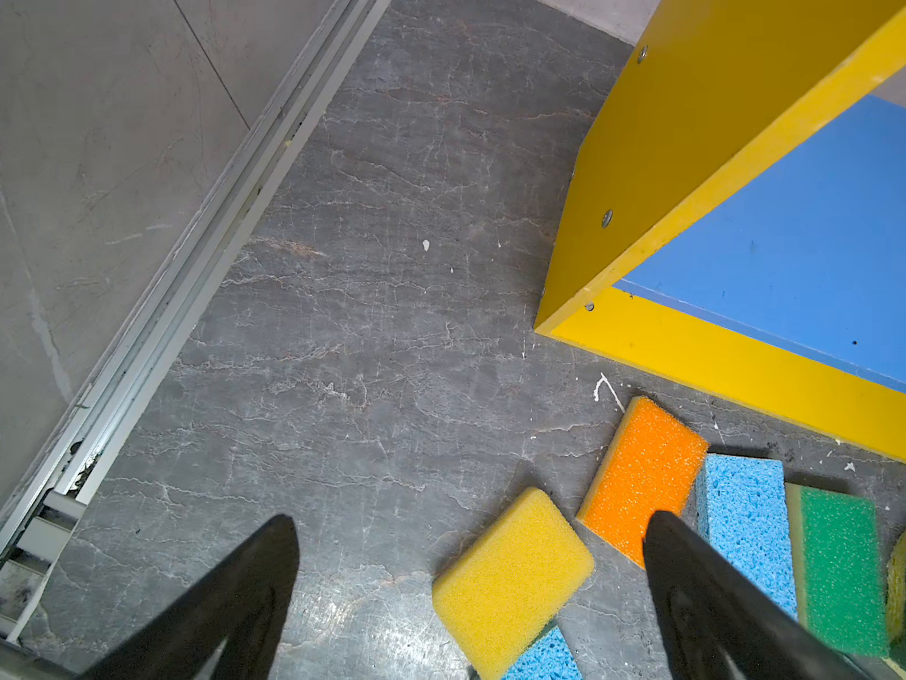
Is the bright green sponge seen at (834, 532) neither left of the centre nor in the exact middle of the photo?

yes

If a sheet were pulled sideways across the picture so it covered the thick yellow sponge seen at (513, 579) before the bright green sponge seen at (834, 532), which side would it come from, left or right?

left

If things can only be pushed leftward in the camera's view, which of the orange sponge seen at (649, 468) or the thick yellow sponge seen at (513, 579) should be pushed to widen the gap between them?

the thick yellow sponge

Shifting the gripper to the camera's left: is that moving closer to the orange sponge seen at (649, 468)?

no

